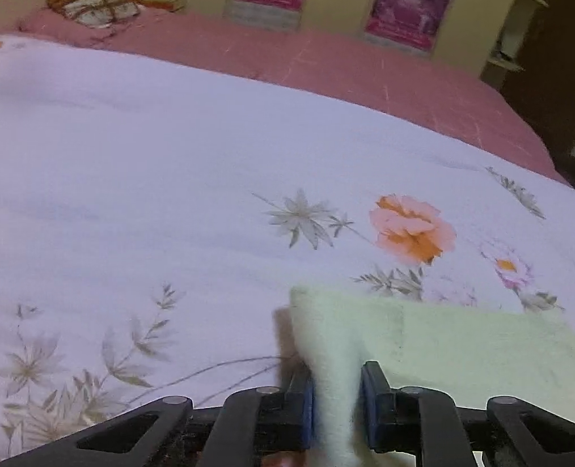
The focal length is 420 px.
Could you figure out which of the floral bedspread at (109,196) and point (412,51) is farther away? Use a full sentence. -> Of the floral bedspread at (109,196) and point (412,51), the one sitting further away is point (412,51).
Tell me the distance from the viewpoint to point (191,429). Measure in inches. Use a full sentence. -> The distance from the camera to point (191,429) is 3.4 inches.
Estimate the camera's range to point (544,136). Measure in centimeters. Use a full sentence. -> The z-distance from the camera to point (544,136) is 274.1 centimeters.
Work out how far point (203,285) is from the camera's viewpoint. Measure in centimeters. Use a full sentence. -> Measured from the camera, point (203,285) is 17.7 centimeters away.
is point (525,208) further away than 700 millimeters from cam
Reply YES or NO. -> NO
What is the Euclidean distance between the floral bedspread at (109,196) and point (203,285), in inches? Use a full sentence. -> The Euclidean distance from the floral bedspread at (109,196) to point (203,285) measures 3.0 inches.
